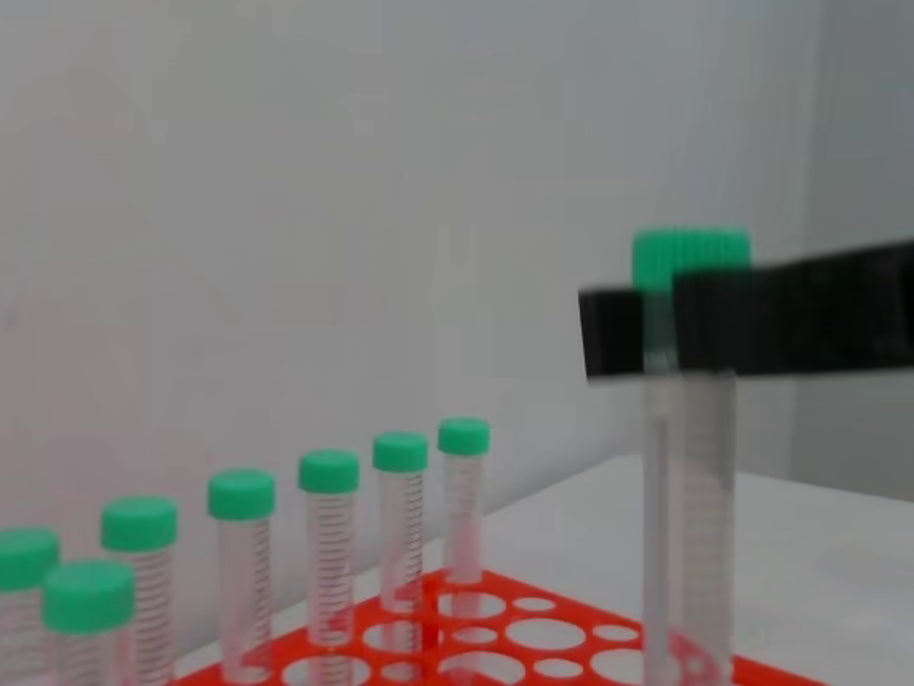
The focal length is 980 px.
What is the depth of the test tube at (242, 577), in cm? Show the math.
True size ≈ 1.7 cm
Endpoints: (219, 577), (270, 577)
Apparent size = 270 - 219 = 51 px
Depth = focal length × true size / apparent size = 980 × 1.7 / 51 = 32.7 cm
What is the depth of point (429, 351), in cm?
54.9
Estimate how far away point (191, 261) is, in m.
0.42
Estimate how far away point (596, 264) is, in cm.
69.0
